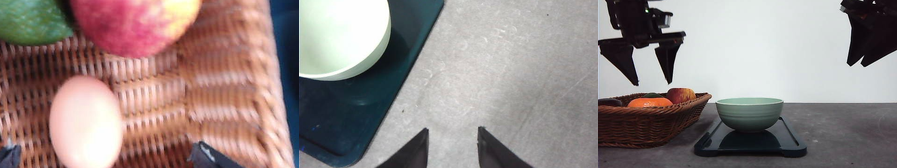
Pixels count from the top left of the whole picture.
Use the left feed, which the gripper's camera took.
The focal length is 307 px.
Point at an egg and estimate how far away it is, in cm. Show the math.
Position in the image: (85, 125)
Endpoints: (49, 127), (121, 127)
Size in the image = 121 - 49 = 72 px
Real size ≈ 4.2 cm
Depth = focal length * real size / size in the image = 307 * 4.2 / 72 = 17.9 cm
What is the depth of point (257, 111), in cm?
16.7
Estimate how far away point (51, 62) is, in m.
0.21
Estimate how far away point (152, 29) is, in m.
0.15
